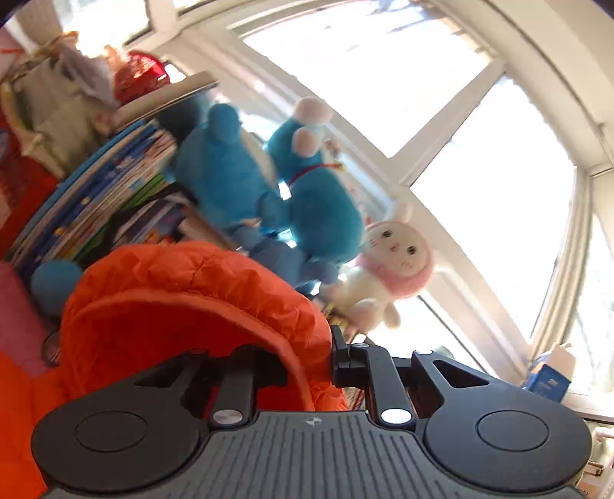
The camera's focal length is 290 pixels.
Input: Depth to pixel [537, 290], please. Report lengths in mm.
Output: Roughly 726 mm.
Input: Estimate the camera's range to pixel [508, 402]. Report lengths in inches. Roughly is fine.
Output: The camera is 2 in from pixel [508, 402].
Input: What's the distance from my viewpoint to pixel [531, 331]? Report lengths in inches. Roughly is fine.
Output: Roughly 27 in from the viewpoint.
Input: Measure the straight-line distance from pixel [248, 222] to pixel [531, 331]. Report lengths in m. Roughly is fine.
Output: 0.88 m
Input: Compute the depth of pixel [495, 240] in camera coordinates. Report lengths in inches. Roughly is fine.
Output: 27 in or so.
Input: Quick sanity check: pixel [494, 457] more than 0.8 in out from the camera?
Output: yes
